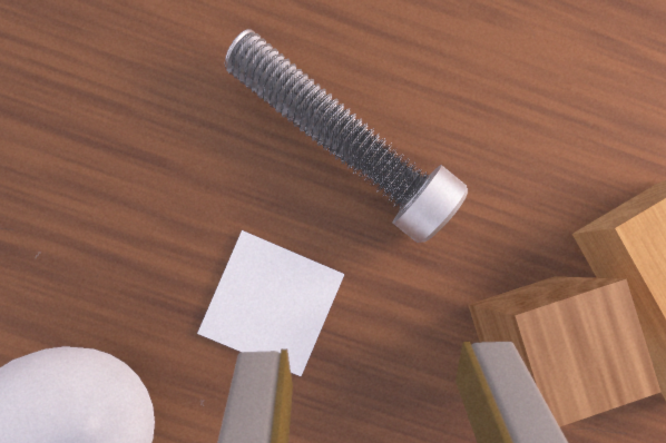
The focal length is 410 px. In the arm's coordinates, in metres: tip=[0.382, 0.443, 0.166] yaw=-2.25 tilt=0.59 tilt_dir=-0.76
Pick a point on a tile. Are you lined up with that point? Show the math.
Tile: pixel (271, 301)
Going straight down, the gripper lands at: (347, 324)
Error right in the image ≈ -0.034 m
Error up in the image ≈ 0.012 m
Image right, in the arm's axes = (cos(yaw), sin(yaw)) = (cos(-2.25), sin(-2.25)) = (-0.628, -0.778)
Image up, in the arm's axes = (-sin(yaw), cos(yaw)) = (0.778, -0.628)
Move = error right * image right + error up * image up = -0.034 * (-0.628, -0.778) + 0.012 * (0.778, -0.628) = (0.031, 0.019) m
Target = tip + move = (0.382, 0.443) + (0.031, 0.019) = (0.413, 0.462) m
Length of the move = sqrt(0.031^2 + 0.019^2) = 0.036 m
Lined up (within 0.02 m)? 0.036 >= 0.02, so no
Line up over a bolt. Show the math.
Bolt: pixel (345, 137)
Going straight down, the gripper lands at: (347, 324)
Error right in the image ≈ 0.000 m
Error up in the image ≈ 0.080 m
Image right, in the arm's axes = (cos(yaw), sin(yaw)) = (cos(-2.25), sin(-2.25)) = (-0.628, -0.778)
Image up, in the arm's axes = (-sin(yaw), cos(yaw)) = (0.778, -0.628)
Move = error right * image right + error up * image up = 0.000 * (-0.628, -0.778) + 0.080 * (0.778, -0.628) = (0.062, -0.050) m
Target = tip + move = (0.382, 0.443) + (0.062, -0.050) = (0.444, 0.393) m
Length of the move = sqrt(0.062^2 + (-0.050)^2) = 0.080 m
Lined up before moving (within 0.02 m)? 0.080 >= 0.02, so no
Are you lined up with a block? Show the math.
Block: pixel (574, 342)
Going straight down, the gripper lands at: (347, 324)
Error right in the image ≈ 0.078 m
Error up in the image ≈ -0.004 m
Image right, in the arm's axes = (cos(yaw), sin(yaw)) = (cos(-2.25), sin(-2.25)) = (-0.628, -0.778)
Image up, in the arm's axes = (-sin(yaw), cos(yaw)) = (0.778, -0.628)
Move = error right * image right + error up * image up = 0.078 * (-0.628, -0.778) + (-0.004) * (0.778, -0.628) = (-0.052, -0.058) m
Target = tip + move = (0.382, 0.443) + (-0.052, -0.058) = (0.330, 0.385) m
Length of the move = sqrt((-0.052)^2 + (-0.058)^2) = 0.078 m
Lined up (within 0.02 m)? 0.078 >= 0.02, so no
